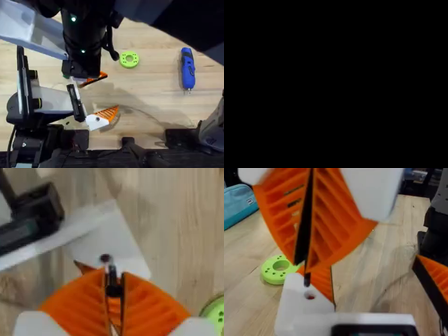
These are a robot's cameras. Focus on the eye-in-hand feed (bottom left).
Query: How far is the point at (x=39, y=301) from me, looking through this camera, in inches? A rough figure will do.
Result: I'd estimate 17 in.
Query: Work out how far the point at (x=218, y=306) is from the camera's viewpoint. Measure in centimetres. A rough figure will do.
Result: The depth is 43 cm.
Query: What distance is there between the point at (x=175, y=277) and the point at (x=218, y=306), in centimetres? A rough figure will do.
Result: The distance is about 6 cm.
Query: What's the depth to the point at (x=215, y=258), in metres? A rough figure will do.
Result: About 0.43 m from the camera.
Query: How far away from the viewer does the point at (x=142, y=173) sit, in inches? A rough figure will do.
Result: The camera is 15 in from the point at (x=142, y=173).
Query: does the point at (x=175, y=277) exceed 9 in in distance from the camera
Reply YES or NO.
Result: YES.
